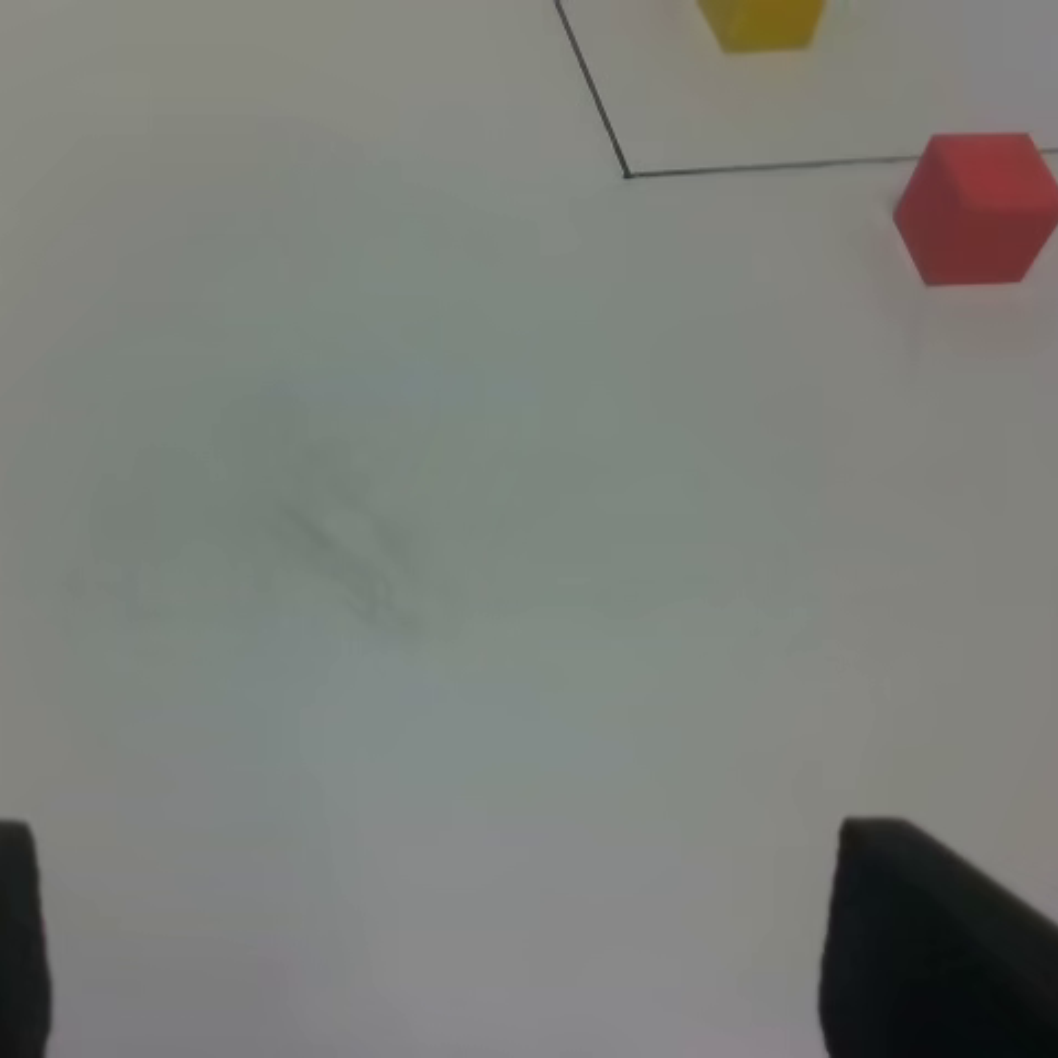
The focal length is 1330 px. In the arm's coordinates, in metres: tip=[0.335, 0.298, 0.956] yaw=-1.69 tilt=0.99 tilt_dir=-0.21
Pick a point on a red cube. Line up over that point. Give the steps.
Red cube: pixel (981, 208)
Spot straight below the gripper: below the picture
Error right in the picture ≈ 0.206 m
Error up in the picture ≈ 0.283 m
Picture right, in the arm's axes = (cos(yaw), sin(yaw)) = (cos(-1.69), sin(-1.69)) = (-0.119, -0.993)
Picture up, in the arm's axes = (-sin(yaw), cos(yaw)) = (0.993, -0.119)
Move = error right · picture right + error up · picture up = 0.206 · (-0.119, -0.993) + 0.283 · (0.993, -0.119) = (0.257, -0.238) m
New position = tip + move = (0.335, 0.298) + (0.257, -0.238) = (0.592, 0.060) m
Length of the move = √(0.257² + (-0.238)²) = 0.350 m
Lined up before the move (within 0.02 m)? 0.350 ≥ 0.02, so no
